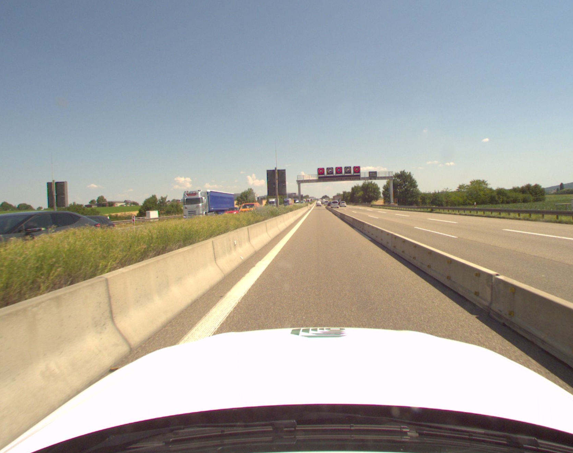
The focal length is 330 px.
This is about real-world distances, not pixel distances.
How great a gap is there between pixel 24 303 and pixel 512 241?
13494 mm

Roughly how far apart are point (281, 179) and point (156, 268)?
2767 cm

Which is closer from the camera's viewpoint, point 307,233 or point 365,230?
point 365,230

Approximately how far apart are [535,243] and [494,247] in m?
2.04

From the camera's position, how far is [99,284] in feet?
11.7

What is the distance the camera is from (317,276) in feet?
22.9

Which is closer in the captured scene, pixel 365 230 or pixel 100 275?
pixel 100 275

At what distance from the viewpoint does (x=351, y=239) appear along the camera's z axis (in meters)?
13.8

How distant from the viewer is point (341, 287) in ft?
19.9

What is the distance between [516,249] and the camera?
9730 mm

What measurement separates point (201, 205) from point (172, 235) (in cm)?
3686

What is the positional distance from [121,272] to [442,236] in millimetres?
13048

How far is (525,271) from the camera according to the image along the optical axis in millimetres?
6807

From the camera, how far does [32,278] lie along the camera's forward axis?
3.75 m

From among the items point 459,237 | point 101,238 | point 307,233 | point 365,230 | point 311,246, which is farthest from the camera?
point 307,233

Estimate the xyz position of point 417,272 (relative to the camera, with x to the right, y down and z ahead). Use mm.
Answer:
(2842, 965, 7082)

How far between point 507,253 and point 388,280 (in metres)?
5.04

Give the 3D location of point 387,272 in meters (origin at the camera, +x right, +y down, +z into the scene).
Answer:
(2.21, 0.97, 7.11)

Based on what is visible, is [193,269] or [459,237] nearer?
[193,269]

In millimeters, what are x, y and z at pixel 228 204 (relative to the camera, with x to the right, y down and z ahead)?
(-9053, -3685, 54531)

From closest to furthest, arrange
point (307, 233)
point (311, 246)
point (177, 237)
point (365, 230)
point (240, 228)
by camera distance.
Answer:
point (177, 237) < point (240, 228) < point (311, 246) < point (365, 230) < point (307, 233)

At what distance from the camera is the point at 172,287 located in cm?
514

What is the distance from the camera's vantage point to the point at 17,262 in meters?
3.90
